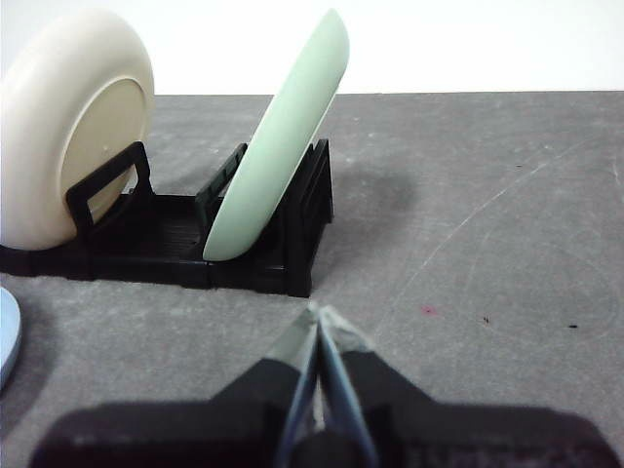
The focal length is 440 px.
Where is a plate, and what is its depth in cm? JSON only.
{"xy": [291, 121], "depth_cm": 23.8}
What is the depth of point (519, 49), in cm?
67.0
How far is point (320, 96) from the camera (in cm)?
25.1
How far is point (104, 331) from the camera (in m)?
0.308
